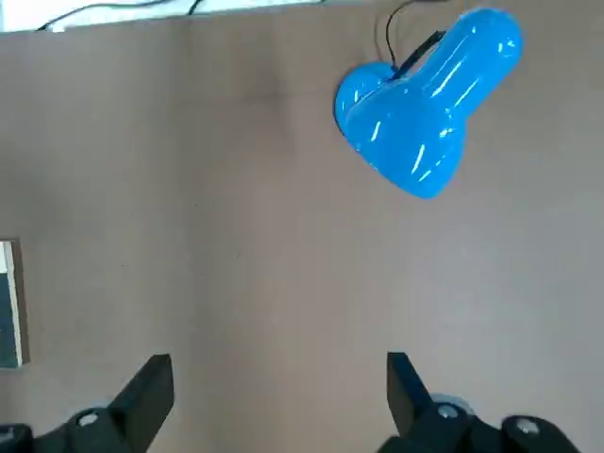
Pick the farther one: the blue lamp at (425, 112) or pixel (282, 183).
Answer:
pixel (282, 183)
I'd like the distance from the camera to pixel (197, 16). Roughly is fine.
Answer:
0.58m
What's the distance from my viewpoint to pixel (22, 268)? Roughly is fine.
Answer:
0.60m
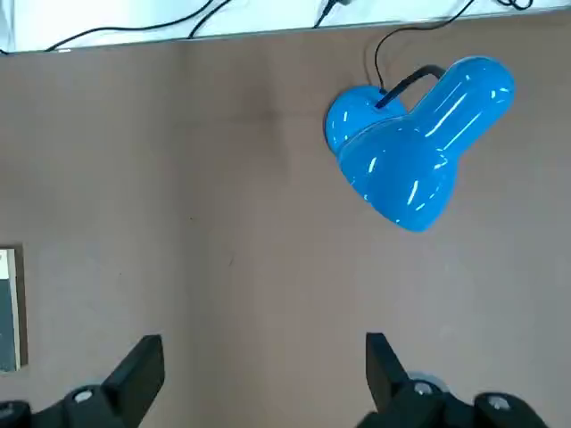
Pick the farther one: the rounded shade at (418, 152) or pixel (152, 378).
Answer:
the rounded shade at (418, 152)
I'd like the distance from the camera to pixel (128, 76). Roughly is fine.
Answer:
0.59m
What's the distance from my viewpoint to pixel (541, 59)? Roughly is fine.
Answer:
0.59m
